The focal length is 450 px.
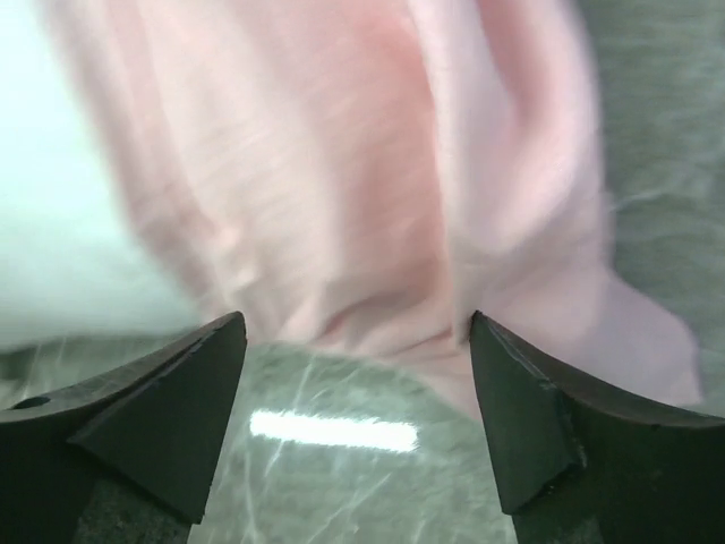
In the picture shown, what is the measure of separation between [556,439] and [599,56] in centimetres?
33.2

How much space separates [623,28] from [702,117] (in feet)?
0.28

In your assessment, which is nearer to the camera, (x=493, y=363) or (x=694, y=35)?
(x=493, y=363)

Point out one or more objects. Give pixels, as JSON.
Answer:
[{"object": "pink fabric", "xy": [374, 170]}]

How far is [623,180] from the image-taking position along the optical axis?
1.010 feet

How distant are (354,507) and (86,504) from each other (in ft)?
1.02

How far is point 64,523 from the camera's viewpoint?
6.8 cm

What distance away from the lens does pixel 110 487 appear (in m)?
0.07

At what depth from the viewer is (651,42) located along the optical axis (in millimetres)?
311

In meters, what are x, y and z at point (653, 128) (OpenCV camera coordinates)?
(0.195, -0.098, 0.306)

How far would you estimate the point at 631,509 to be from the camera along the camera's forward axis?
0.06m

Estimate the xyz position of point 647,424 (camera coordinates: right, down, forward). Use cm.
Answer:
(3.8, 2.1, 6.1)

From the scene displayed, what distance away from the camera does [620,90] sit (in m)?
0.31

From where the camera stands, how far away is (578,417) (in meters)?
0.07

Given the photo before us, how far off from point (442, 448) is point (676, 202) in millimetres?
236

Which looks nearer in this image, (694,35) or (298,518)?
(694,35)

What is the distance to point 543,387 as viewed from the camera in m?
0.09

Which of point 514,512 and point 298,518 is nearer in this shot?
point 514,512
